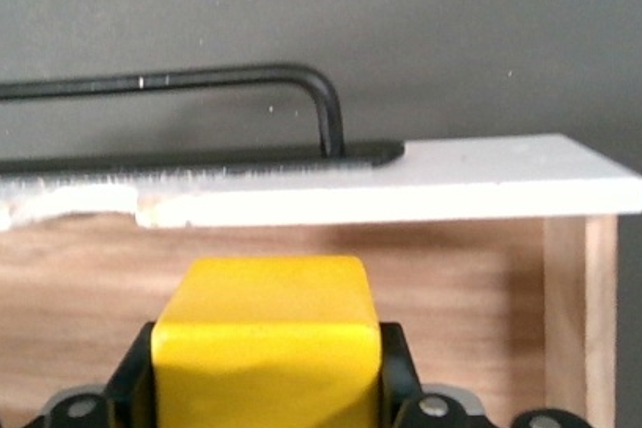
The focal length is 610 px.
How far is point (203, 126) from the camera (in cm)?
35.8
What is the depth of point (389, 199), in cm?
16.7
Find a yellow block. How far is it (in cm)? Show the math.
Position in the image: (266, 342)
Edge pixels: (156, 389), (378, 389)
Apparent span = 378 - 156 = 222 px
Actual span ≈ 4.8 cm
Distance = focal length · actual span / apparent span = 610 · 4.8 / 222 = 13.2 cm
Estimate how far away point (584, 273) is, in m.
0.185
